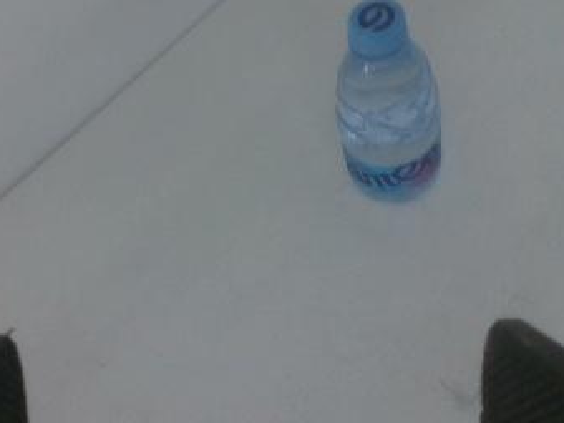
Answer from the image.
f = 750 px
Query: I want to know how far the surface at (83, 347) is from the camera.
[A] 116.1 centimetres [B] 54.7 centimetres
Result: B
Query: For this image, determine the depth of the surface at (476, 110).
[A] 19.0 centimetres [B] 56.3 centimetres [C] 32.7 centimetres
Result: B
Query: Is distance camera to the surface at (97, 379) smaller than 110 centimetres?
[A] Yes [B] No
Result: A
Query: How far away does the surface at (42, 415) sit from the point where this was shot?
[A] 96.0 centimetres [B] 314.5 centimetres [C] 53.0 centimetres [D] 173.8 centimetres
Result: C
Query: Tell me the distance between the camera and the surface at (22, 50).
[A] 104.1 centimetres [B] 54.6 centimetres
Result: B
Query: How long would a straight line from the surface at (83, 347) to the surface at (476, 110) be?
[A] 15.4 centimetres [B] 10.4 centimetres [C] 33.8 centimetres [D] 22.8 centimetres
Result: C
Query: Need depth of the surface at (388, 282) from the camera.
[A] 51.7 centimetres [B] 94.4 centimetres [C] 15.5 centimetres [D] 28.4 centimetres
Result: A
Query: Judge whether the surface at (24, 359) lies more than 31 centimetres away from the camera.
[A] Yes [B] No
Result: A
